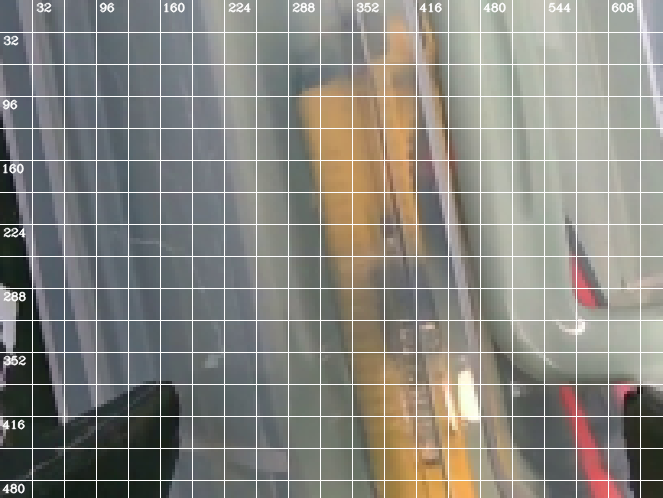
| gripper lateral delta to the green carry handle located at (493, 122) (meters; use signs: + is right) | 0.017 |
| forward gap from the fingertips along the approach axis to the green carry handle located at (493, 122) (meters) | 0.028 |
